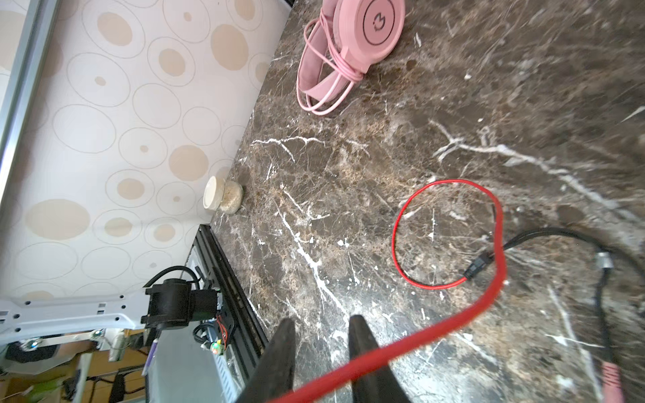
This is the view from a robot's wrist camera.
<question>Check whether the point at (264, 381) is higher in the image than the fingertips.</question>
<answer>No.</answer>
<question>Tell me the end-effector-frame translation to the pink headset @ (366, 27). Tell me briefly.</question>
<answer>You'd move 6.5 cm right, 14.4 cm up and 31.1 cm forward.</answer>
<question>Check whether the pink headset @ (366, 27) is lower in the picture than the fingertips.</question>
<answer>No.</answer>
